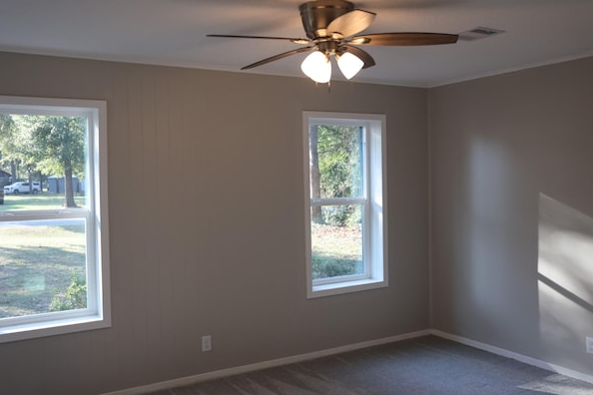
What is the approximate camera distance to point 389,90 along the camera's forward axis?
16.1ft

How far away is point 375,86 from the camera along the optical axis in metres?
4.83

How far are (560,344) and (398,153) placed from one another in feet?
6.62

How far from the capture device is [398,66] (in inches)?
163

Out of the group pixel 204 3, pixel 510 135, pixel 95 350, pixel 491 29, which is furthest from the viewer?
pixel 510 135

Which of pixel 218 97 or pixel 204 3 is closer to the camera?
pixel 204 3

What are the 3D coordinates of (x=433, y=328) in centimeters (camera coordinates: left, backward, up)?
(-129, -516, -123)

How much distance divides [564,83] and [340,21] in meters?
2.42

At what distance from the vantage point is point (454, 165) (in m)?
4.89

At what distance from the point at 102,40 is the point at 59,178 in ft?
3.39

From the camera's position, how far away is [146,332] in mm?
3862

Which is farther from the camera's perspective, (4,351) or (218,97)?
(218,97)

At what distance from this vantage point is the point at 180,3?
2554mm

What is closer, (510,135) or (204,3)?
(204,3)

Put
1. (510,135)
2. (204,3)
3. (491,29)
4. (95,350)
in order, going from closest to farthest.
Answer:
(204,3) → (491,29) → (95,350) → (510,135)

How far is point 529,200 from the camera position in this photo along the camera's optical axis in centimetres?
426

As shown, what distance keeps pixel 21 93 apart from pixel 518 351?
4.07 m

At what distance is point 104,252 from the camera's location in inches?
146

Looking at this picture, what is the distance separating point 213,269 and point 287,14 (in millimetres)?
2060

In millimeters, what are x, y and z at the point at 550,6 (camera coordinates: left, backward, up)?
(-1242, -2677, 934)

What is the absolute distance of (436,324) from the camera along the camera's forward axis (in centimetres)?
513

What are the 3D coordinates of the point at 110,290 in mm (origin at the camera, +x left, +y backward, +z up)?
(1259, -3734, -631)

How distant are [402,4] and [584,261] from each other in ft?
7.93
